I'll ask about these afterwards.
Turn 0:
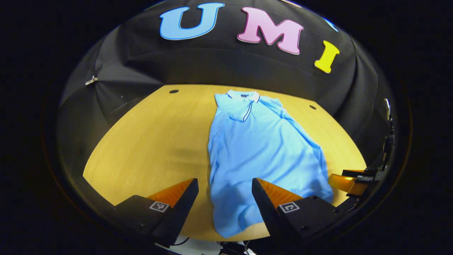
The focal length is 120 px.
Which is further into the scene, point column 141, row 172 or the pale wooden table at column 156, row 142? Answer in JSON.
{"answer": "pale wooden table at column 156, row 142"}

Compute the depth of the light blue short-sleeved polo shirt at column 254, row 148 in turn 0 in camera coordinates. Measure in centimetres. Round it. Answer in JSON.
{"answer_cm": 27}

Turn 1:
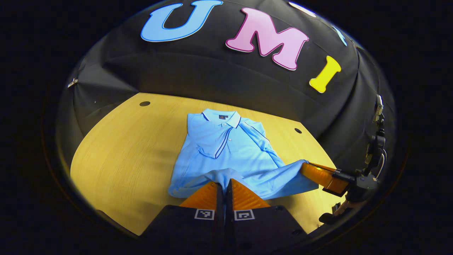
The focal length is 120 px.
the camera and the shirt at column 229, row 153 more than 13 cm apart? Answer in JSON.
{"answer": true}

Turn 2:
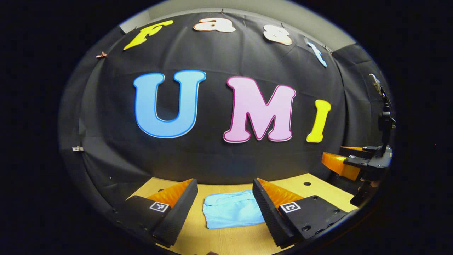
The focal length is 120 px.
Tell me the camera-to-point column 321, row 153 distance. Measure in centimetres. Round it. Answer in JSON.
{"answer_cm": 62}

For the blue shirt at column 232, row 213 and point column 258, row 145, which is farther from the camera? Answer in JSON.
{"answer": "point column 258, row 145"}

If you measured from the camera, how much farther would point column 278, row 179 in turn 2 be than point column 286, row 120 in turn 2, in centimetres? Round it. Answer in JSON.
{"answer_cm": 9}

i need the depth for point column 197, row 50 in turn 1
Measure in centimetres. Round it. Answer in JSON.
{"answer_cm": 32}

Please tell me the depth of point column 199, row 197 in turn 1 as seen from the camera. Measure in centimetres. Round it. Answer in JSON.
{"answer_cm": 9}

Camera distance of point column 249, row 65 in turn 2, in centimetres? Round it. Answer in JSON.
{"answer_cm": 43}

